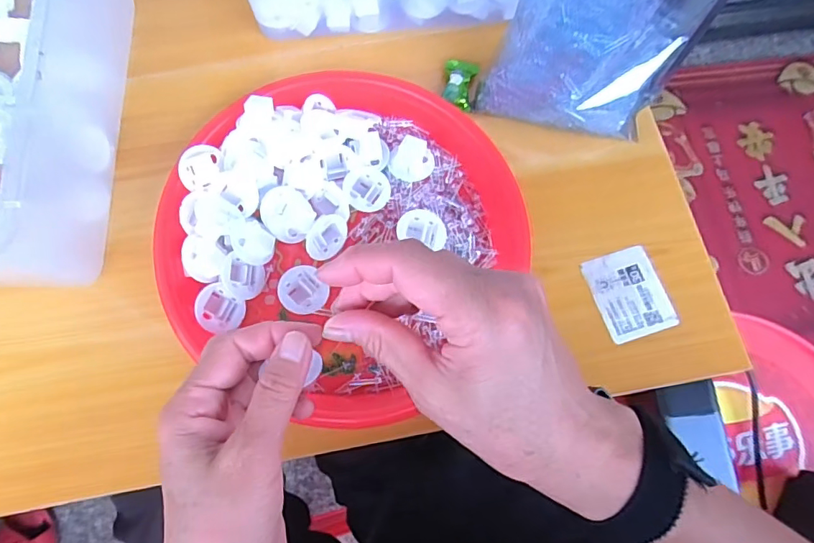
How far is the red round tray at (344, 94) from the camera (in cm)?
34.6
